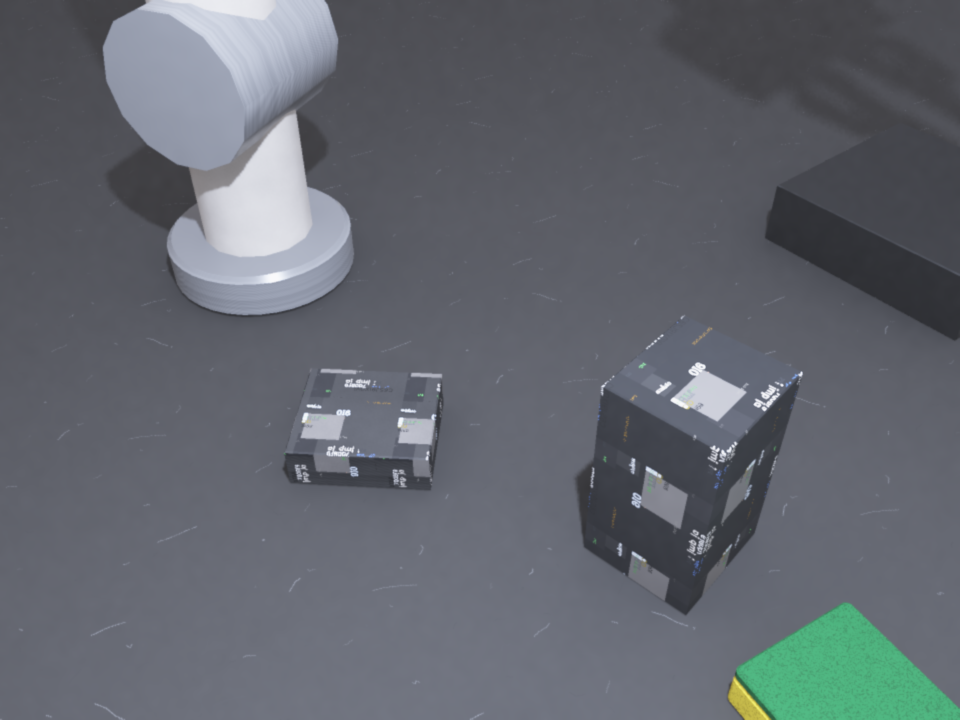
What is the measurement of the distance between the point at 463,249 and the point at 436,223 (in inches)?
1.75

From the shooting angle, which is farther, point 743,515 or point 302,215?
point 302,215

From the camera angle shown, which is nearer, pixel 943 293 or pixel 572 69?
pixel 943 293

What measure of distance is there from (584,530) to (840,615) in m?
0.141

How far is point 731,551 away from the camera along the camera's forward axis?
496mm

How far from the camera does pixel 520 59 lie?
1012mm

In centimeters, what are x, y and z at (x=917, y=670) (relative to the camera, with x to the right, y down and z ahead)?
(20.4, 14.4, 42.9)

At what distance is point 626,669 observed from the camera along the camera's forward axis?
45.9 centimetres

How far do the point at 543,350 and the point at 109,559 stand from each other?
306 mm

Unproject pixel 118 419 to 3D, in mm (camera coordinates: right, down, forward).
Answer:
(-233, 38, 594)

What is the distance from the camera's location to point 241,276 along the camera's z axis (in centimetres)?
65.2

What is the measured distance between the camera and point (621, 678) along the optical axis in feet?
1.494

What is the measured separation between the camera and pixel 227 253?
0.673 metres

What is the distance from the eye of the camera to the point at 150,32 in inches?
21.70

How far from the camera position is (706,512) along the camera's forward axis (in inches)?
16.87

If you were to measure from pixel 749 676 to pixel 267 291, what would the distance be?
1.344 feet

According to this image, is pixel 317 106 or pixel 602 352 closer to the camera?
pixel 602 352
